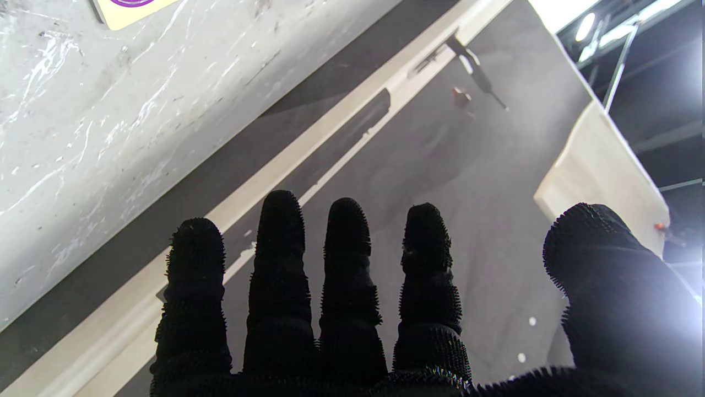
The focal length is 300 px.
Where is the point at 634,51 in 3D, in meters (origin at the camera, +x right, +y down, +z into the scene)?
(2.917, -1.528, 3.002)

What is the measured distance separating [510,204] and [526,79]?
1.303 ft

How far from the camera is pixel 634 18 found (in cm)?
253.8

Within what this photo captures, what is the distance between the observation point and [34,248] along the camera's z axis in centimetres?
29.1

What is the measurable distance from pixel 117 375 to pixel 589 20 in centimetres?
446.6

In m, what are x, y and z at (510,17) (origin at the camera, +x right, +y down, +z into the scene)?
(0.493, -0.556, 0.903)

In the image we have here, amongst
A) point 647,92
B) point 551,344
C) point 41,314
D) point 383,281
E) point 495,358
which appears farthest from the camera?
point 647,92

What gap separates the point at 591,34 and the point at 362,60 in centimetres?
377.7

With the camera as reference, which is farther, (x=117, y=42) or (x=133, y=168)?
(x=133, y=168)

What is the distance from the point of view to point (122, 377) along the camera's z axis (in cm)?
39.3

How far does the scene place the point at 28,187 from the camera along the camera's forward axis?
225 millimetres

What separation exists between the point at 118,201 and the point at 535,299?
2.831 ft

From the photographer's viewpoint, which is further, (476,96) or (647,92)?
(647,92)

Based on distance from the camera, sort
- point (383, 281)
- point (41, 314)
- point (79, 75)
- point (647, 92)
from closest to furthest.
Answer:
point (79, 75) → point (41, 314) → point (383, 281) → point (647, 92)

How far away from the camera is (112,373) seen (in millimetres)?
389

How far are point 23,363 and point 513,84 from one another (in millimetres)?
1134

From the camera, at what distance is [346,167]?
0.62m

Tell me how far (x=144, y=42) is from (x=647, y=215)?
141.5 centimetres

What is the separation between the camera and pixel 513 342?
0.68 meters

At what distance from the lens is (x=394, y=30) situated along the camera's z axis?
2.433 ft

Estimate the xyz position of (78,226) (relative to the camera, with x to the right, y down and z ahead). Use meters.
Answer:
(-0.298, 0.028, 0.329)

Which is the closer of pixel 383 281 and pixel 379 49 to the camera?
pixel 383 281

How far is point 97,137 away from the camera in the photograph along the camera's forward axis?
24.7cm
